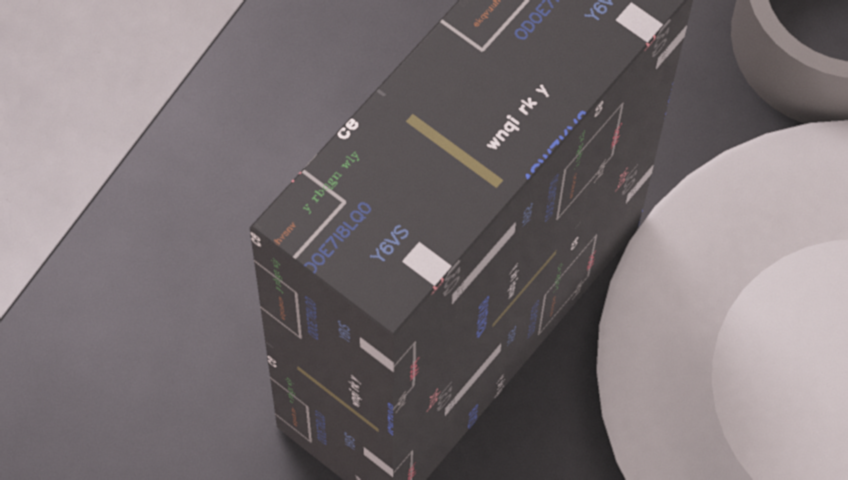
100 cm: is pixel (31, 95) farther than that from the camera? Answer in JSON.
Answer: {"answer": true}
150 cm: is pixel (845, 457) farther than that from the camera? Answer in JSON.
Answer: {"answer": false}
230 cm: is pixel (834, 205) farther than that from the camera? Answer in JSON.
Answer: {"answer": false}
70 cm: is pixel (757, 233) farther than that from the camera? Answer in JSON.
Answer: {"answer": true}
